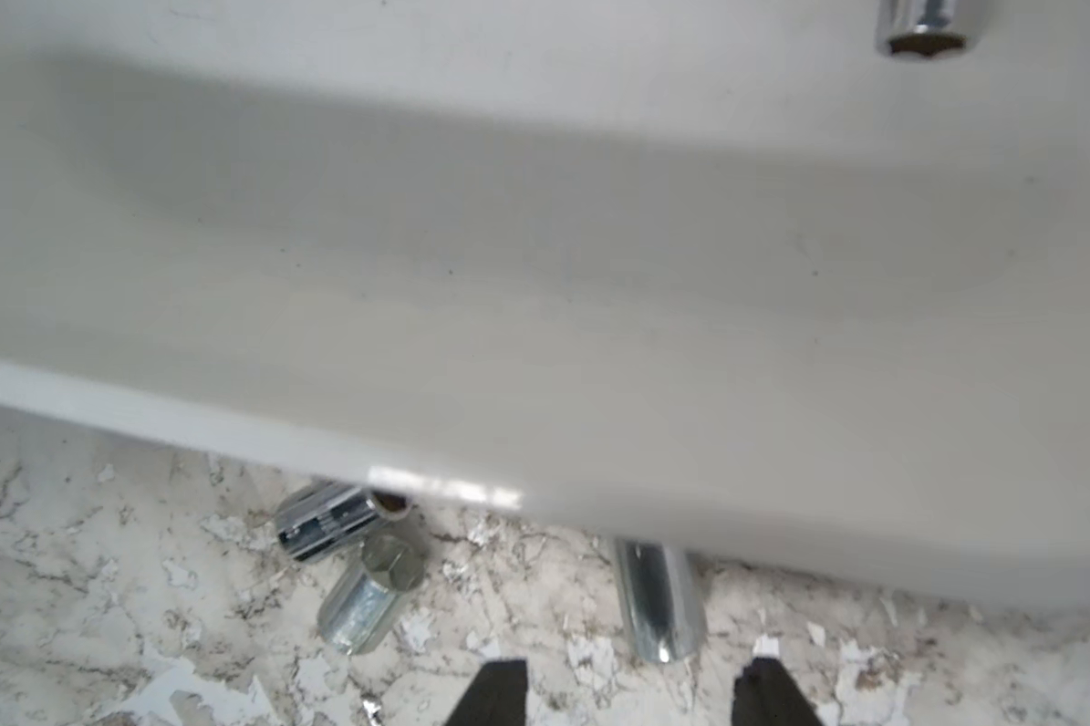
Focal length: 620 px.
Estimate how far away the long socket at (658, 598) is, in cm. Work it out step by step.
Actual size ~ 1.7 cm
Endpoints: (621, 604), (698, 592)
Size in pixels = sqrt((698 - 621)**2 + (604 - 592)**2) = 78 px
Depth = focal length * actual size / size in pixels = 620 * 1.7 / 78 = 13.5 cm
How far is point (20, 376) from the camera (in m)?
0.073
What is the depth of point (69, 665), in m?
0.167
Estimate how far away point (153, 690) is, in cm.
16.2
